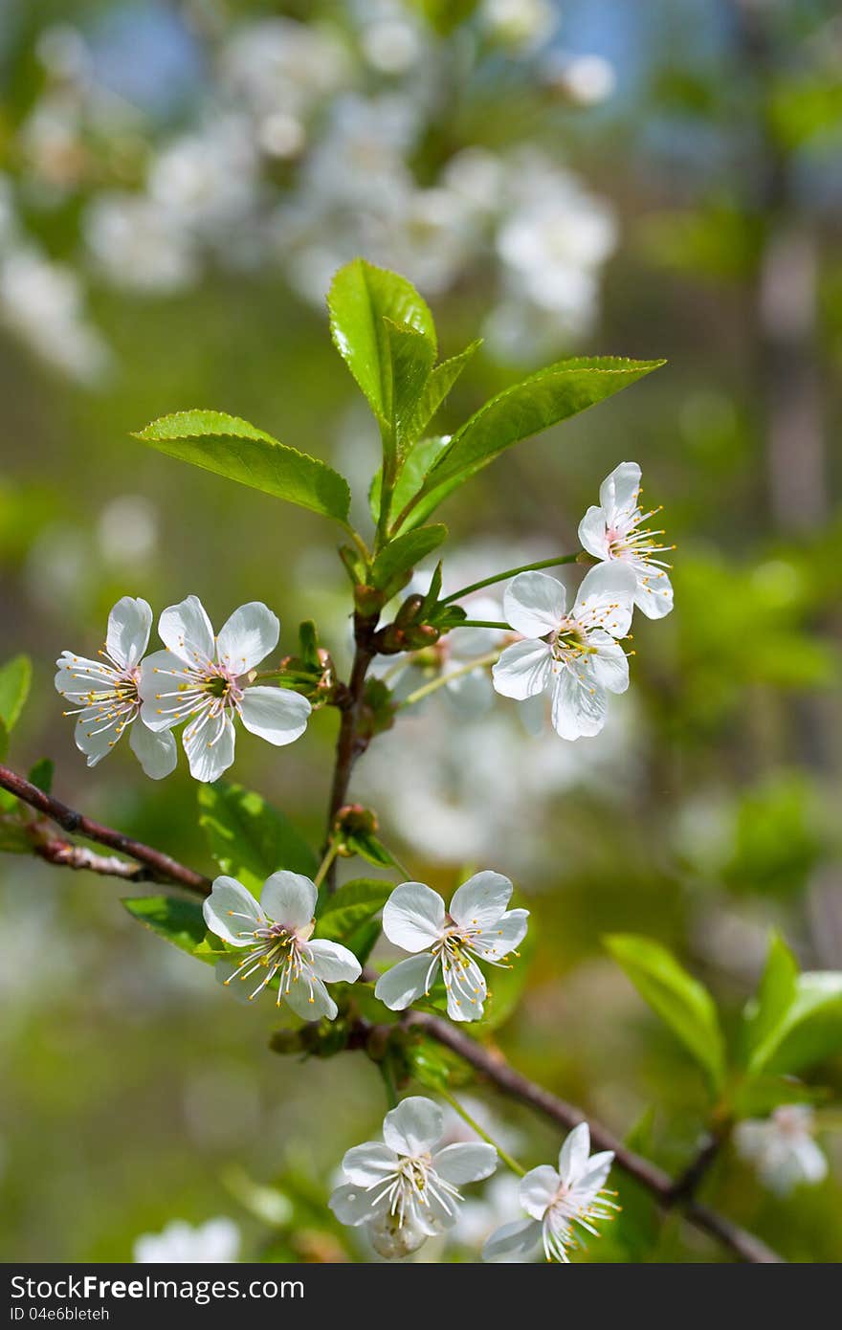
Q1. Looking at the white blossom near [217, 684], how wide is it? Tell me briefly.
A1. Maybe 2.5 cm.

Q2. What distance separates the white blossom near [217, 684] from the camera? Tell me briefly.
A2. About 25.9 cm from the camera.

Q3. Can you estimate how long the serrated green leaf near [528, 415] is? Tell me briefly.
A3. It measures roughly 4.6 cm.

